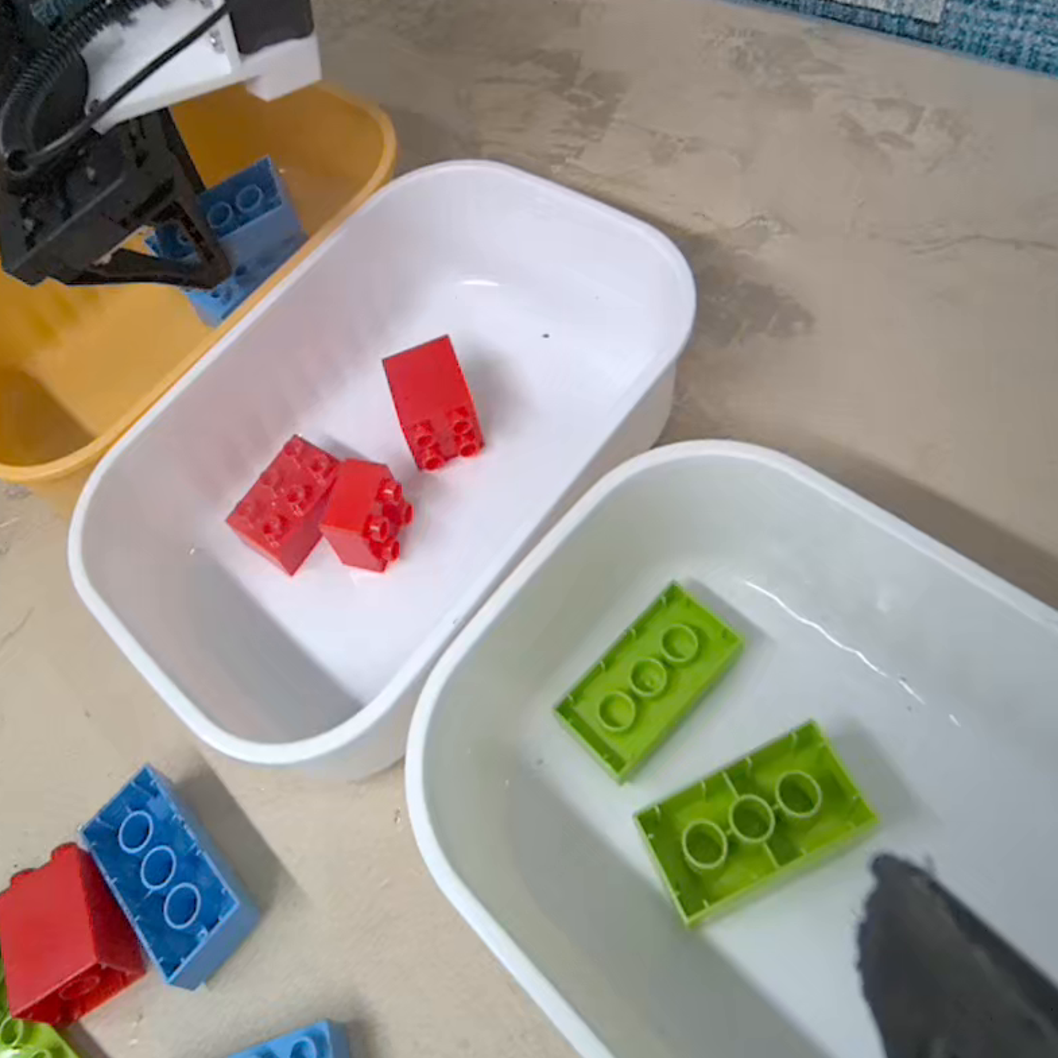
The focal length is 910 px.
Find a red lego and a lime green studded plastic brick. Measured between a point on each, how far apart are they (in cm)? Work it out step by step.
Red lego: pixel (59, 926), depth ≈ 30.3 cm
Lime green studded plastic brick: pixel (778, 809), depth ≈ 27.9 cm
Offset in the image plane ≈ 23.4 cm
Depth offset = 30.3 - 27.9 = 2.4 cm
Distance = sqrt(offset in the image plane^2 + depth offset^2) = sqrt(23.4^2 + 2.4^2) = 23.5 cm
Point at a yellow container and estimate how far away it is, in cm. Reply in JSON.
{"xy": [33, 365], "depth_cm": 50.0}
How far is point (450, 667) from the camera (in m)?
0.281
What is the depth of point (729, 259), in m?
0.429
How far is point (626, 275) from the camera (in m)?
0.382
